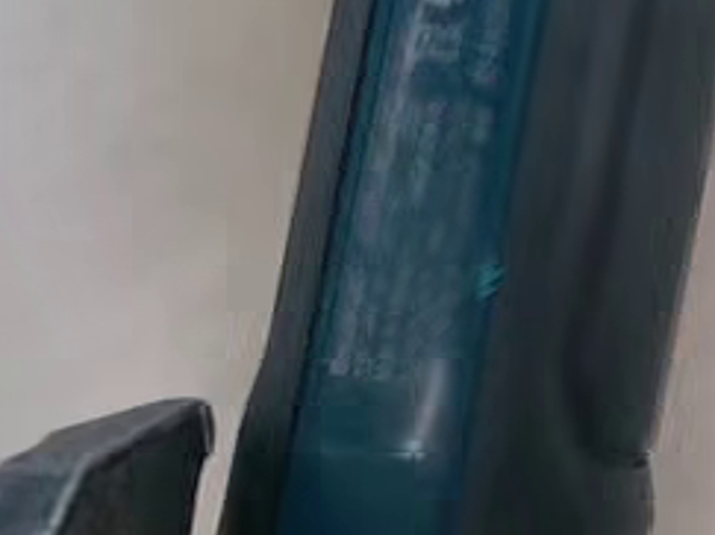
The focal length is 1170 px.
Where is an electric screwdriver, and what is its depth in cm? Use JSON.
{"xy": [439, 489], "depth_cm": 8.2}
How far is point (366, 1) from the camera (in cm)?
8.5
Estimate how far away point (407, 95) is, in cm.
8.3
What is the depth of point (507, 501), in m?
0.08
